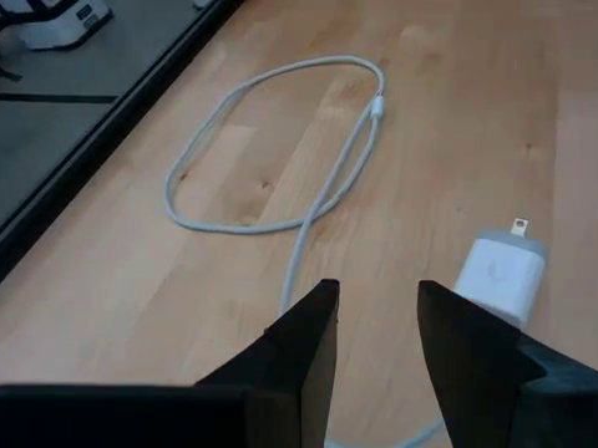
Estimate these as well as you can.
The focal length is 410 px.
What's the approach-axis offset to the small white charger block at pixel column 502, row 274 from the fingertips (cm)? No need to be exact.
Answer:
I'd say 7 cm.
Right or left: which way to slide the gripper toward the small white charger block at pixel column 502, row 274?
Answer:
Right for the small white charger block at pixel column 502, row 274.
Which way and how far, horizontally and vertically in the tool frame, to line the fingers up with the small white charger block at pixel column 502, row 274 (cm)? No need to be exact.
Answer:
To line the gripper up with the small white charger block at pixel column 502, row 274 in its own frame, it should move 7 cm right and 3 cm down.
